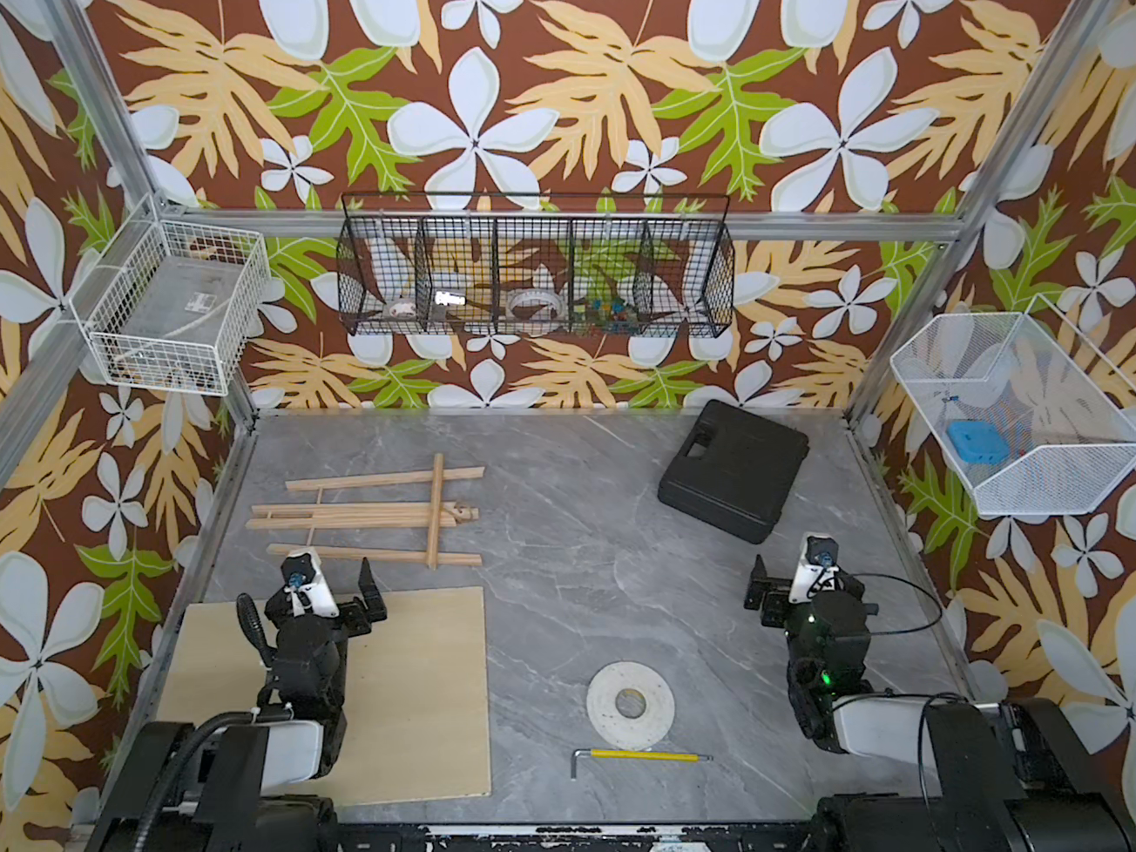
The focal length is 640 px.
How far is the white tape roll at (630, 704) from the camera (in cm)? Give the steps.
Edge pixels: (599, 736), (661, 673)
Actual size ≈ 12.3 cm
Apparent size = sqrt((661 - 599)^2 + (736 - 673)^2) = 88 px
Depth = focal length * actual size / apparent size = 640 * 12.3 / 88 = 89.5 cm
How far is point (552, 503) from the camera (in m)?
1.098
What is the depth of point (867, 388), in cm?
120.6
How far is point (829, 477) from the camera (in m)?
1.139
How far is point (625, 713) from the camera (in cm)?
87.0
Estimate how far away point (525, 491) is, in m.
1.120
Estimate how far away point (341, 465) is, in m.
1.152
